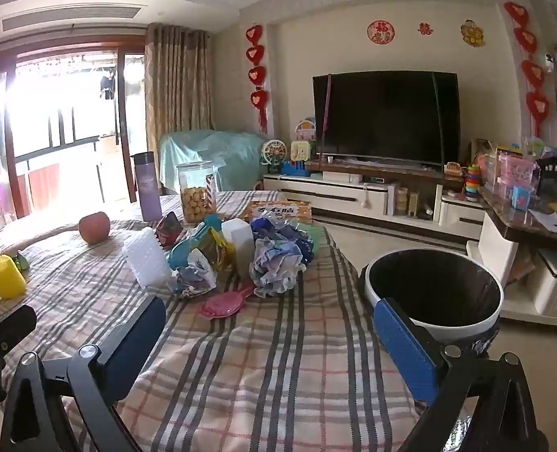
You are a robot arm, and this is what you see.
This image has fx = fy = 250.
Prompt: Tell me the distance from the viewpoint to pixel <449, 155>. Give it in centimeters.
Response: roughly 138.7 cm

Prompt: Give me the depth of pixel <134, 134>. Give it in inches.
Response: roughly 93.0 in

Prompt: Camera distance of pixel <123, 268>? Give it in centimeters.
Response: roughly 37.3 cm

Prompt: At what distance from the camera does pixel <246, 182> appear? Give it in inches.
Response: roughly 84.9 in

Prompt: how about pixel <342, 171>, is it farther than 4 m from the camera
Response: nope

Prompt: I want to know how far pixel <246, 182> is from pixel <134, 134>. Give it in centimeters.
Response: roughly 151.5 cm

